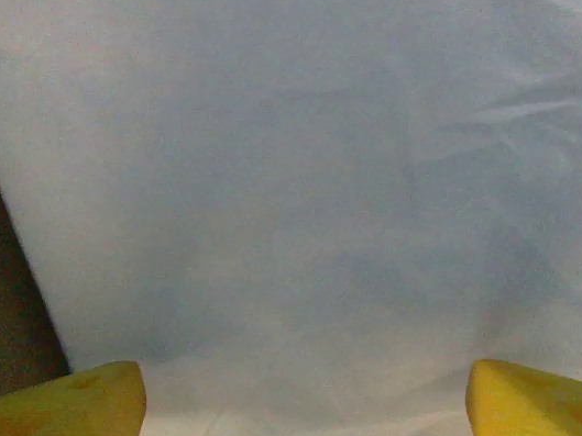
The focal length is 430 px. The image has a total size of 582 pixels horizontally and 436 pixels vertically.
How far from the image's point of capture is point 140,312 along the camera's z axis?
0.342ft

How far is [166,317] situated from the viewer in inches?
4.09

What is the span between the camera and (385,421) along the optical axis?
0.332ft

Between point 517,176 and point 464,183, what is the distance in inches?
0.46

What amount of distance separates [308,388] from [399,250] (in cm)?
3.9

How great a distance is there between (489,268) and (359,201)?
3.3 centimetres

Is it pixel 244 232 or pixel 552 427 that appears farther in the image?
pixel 244 232

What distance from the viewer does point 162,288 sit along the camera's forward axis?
10.3 cm

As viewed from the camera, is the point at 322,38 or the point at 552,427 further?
the point at 322,38

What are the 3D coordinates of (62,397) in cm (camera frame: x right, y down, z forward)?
(-3.9, 3.1, 7.4)

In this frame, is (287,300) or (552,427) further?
(287,300)

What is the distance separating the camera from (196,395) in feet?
0.343

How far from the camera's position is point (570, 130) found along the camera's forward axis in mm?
92

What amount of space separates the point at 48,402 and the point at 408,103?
89 millimetres

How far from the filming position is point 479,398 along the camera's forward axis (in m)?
0.087

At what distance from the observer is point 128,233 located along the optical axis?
0.336 ft

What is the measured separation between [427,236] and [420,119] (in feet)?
0.085

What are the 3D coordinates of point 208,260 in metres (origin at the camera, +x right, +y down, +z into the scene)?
(-0.019, 0.010, 0.101)

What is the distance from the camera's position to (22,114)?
0.101 meters

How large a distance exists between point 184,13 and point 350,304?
0.075 m

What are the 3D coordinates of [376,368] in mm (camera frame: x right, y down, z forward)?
(20, 35, 99)
